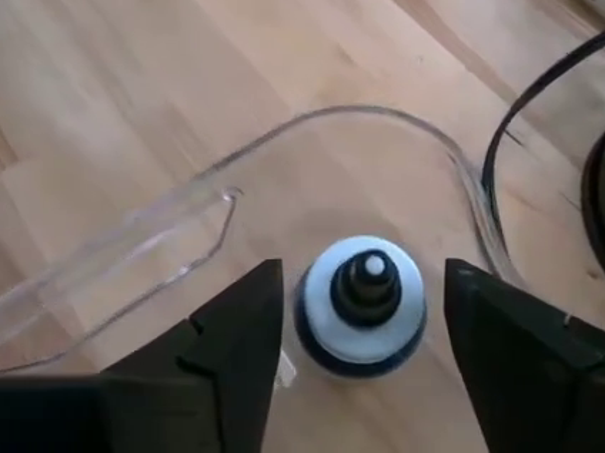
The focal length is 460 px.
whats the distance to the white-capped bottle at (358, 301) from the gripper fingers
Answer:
The gap between the jaw tips and the white-capped bottle at (358, 301) is about 1.0 cm.
